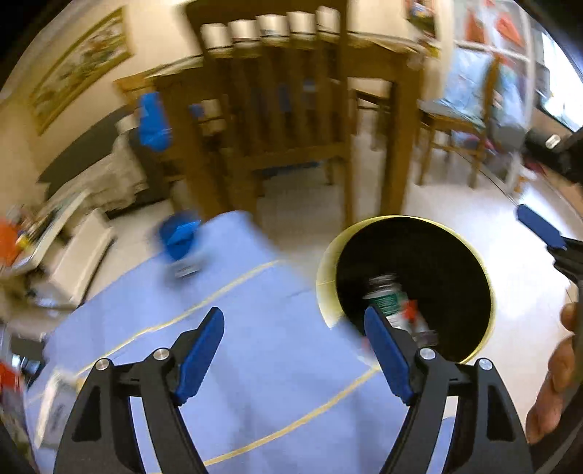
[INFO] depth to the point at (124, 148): 1013 mm
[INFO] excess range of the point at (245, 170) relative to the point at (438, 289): 298 mm
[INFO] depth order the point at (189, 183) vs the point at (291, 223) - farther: the point at (291, 223)
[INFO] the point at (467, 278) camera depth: 268 mm
